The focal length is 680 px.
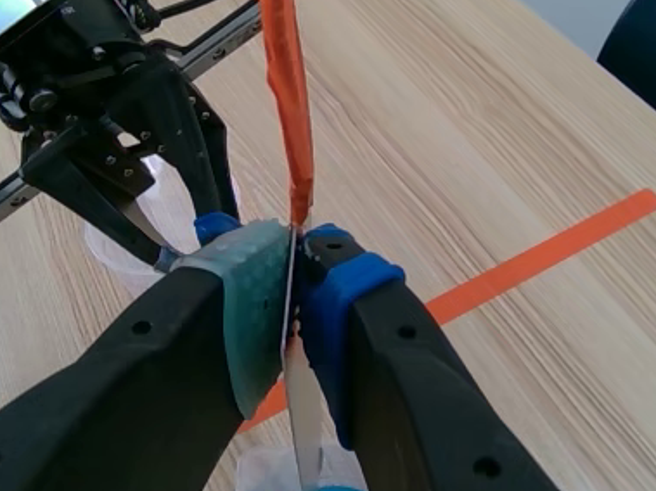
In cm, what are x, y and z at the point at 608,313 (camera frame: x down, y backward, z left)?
(4.5, -44.1, -18.6)

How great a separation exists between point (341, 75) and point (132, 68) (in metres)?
0.360

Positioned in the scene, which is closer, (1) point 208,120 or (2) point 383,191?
(1) point 208,120

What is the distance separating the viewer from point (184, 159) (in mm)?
256

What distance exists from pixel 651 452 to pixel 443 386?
37.2cm

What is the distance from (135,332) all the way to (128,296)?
1.356ft

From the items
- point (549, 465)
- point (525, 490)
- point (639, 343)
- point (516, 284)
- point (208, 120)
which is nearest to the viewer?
point (525, 490)

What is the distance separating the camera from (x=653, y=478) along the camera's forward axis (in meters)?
0.380

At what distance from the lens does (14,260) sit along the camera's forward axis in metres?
0.512

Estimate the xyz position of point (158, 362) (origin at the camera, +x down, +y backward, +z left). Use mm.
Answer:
(14, -83, 21)

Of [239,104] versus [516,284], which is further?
[239,104]

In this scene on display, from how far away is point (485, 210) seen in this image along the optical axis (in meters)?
0.499

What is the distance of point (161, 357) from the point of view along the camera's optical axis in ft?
0.276

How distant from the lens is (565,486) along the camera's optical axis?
383 mm

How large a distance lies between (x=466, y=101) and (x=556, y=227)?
0.471 ft

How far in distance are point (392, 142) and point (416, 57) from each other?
0.344 feet

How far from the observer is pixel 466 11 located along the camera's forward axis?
631 millimetres

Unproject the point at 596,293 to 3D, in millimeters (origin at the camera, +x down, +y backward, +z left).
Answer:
(32, -451, -182)

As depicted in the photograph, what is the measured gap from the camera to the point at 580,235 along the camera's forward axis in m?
0.477

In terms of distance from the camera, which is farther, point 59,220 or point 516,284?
point 59,220

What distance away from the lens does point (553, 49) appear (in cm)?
59.1

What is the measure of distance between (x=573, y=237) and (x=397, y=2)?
305 millimetres

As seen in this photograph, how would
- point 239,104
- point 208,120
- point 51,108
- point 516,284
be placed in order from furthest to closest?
point 239,104 > point 516,284 > point 208,120 > point 51,108
